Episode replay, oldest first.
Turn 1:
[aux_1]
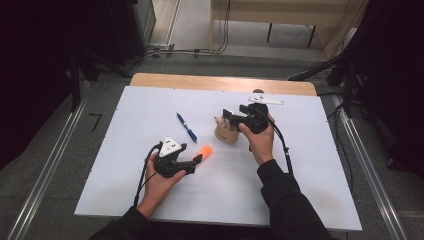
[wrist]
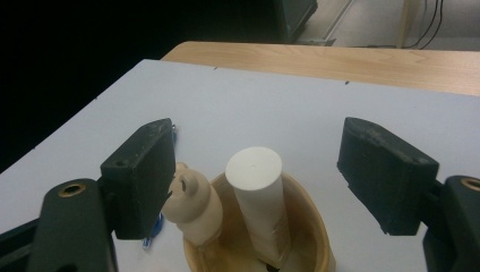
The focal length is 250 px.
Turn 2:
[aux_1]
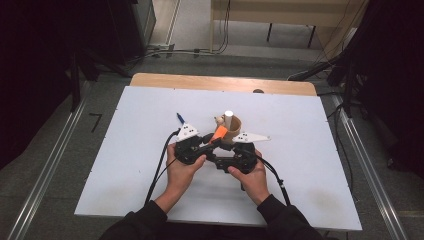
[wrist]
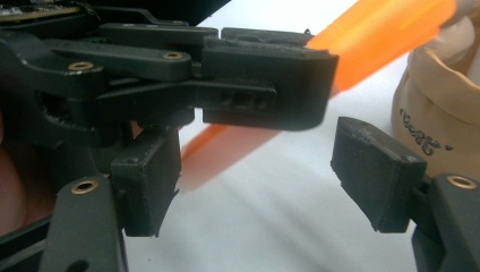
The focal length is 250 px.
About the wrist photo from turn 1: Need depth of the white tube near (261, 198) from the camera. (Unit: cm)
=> 11.2
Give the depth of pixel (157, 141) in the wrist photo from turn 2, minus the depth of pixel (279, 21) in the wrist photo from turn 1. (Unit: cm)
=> -129.4
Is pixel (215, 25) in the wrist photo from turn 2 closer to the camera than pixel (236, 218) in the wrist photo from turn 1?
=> no
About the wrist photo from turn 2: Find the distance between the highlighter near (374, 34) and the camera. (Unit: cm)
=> 6.1
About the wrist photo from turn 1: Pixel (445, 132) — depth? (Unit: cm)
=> 20.2
